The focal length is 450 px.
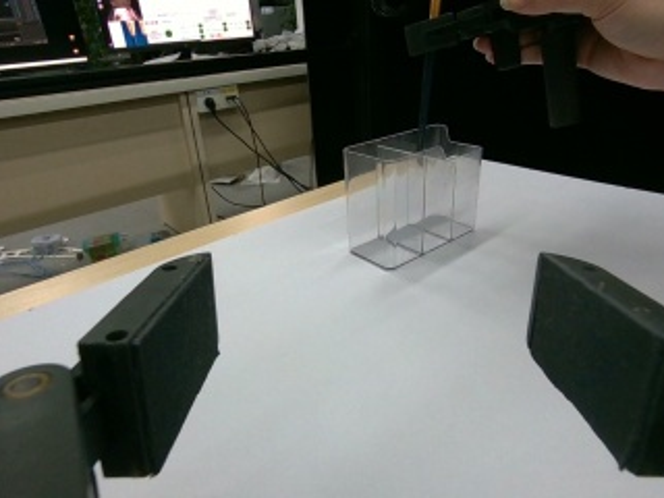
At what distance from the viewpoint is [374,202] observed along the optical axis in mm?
385

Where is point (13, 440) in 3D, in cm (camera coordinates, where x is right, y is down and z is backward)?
(-3.5, 2.1, -4.9)

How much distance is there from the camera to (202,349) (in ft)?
0.298

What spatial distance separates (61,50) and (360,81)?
3.561 feet

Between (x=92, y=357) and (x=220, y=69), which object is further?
(x=220, y=69)

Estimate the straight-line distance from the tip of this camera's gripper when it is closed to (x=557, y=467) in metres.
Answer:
0.174

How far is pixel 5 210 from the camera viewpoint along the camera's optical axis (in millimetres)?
1362

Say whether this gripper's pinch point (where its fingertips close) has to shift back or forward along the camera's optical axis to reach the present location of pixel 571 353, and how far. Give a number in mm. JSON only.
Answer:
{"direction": "back", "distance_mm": 26}

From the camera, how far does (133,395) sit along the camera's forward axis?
0.066 m

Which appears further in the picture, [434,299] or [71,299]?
[71,299]

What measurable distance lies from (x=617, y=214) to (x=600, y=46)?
8.27 inches

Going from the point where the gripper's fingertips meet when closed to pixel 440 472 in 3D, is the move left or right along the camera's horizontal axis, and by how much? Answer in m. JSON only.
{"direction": "right", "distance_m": 0.042}

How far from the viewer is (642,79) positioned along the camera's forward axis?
0.319 meters

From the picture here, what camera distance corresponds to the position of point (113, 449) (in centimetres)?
6.8

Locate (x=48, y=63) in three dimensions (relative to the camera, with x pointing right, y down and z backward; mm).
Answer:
(-1002, -659, -1595)

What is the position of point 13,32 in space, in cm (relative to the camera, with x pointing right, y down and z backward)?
(-106.5, -72.7, -150.9)

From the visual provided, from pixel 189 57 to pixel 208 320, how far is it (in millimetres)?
1892

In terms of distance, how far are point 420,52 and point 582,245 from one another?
0.763 feet

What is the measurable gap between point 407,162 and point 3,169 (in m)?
1.413

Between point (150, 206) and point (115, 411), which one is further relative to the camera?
point (150, 206)

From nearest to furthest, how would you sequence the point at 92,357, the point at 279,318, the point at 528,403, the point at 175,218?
the point at 92,357 → the point at 528,403 → the point at 279,318 → the point at 175,218

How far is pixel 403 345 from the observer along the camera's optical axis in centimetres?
30.7

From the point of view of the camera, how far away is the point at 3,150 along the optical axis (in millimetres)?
1306

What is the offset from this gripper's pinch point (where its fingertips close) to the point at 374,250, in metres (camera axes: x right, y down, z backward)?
(0.027, -0.006, -0.291)

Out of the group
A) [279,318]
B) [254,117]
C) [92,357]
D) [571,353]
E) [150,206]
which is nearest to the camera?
[92,357]

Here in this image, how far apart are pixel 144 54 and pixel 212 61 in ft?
1.258

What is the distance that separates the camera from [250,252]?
449mm
